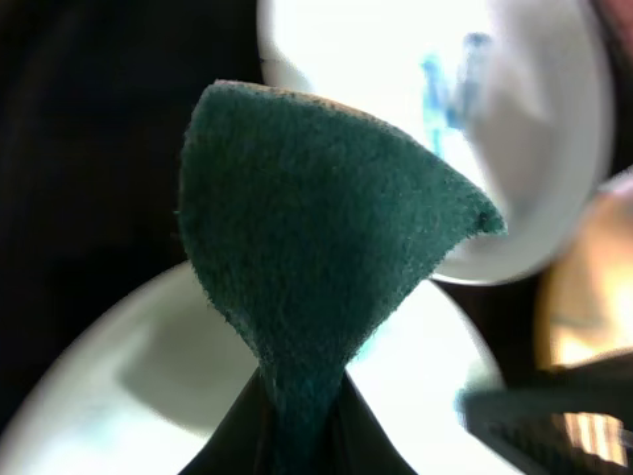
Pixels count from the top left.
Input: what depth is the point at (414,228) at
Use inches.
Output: roughly 3.2 in
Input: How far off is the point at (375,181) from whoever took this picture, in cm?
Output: roughly 7.8 cm
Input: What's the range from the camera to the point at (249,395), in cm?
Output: roughly 7.6 cm
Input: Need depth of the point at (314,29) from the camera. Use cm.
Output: roughly 17.9 cm
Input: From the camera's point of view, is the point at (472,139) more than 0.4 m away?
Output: no
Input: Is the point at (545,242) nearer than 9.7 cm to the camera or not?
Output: no
